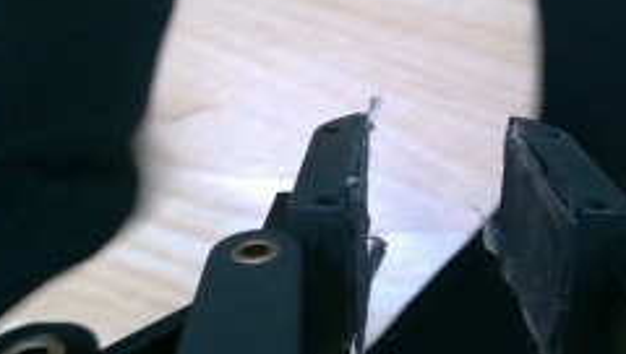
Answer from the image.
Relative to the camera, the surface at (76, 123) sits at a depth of 203 mm.
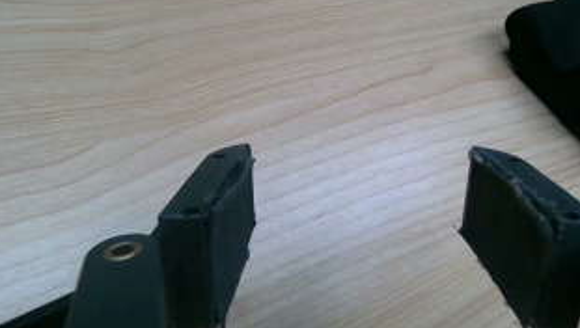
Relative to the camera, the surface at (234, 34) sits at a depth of 193 mm.
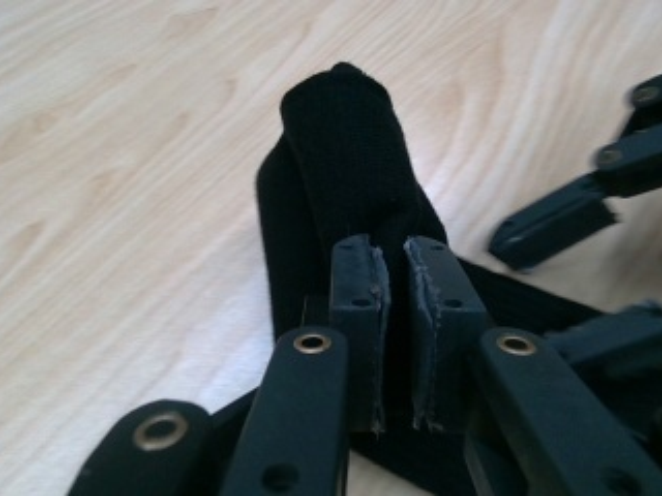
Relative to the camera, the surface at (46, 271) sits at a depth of 183 mm.
